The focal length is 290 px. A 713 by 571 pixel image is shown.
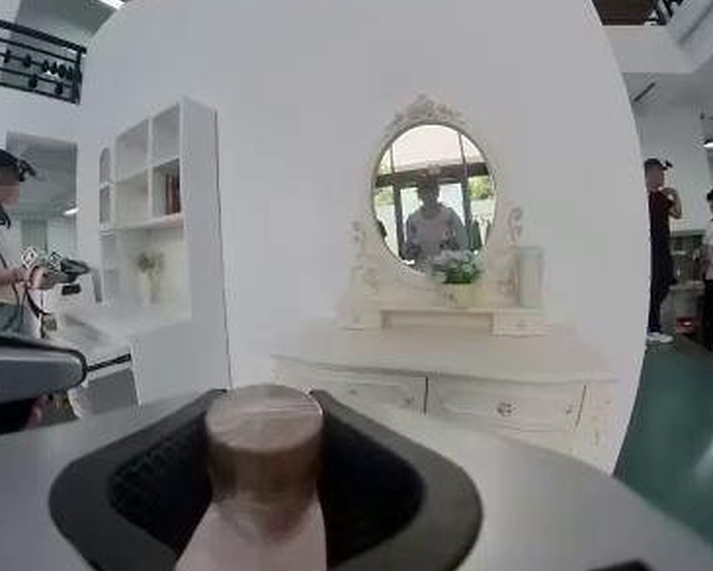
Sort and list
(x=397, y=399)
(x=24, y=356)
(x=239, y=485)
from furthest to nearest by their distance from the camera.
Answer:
1. (x=397, y=399)
2. (x=24, y=356)
3. (x=239, y=485)

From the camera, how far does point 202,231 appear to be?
11.71 inches

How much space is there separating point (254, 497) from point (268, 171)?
0.300 metres

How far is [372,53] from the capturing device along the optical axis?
0.254 meters

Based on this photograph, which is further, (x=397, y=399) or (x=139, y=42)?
(x=139, y=42)

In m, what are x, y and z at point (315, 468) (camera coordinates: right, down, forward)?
(-0.010, 0.057, 0.085)

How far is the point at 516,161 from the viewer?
249 mm

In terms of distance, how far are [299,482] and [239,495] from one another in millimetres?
19

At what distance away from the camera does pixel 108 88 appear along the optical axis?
0.333 meters

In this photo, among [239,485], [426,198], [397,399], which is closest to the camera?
[239,485]

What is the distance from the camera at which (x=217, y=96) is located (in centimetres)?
29.6

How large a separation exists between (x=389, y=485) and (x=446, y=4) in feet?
1.231

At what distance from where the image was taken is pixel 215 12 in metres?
0.275

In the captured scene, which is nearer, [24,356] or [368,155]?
[24,356]

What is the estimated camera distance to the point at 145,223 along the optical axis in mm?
297

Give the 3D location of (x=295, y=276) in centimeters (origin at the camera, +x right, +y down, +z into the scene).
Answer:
(-6.4, -0.9, 31.1)

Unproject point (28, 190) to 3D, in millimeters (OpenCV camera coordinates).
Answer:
(-841, -237, 444)

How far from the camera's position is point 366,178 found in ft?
0.905

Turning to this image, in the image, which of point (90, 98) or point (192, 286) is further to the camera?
point (90, 98)

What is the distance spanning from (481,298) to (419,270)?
0.194 feet

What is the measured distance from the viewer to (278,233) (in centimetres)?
30.8

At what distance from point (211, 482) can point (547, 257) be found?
0.293 metres

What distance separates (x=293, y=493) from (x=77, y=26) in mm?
900
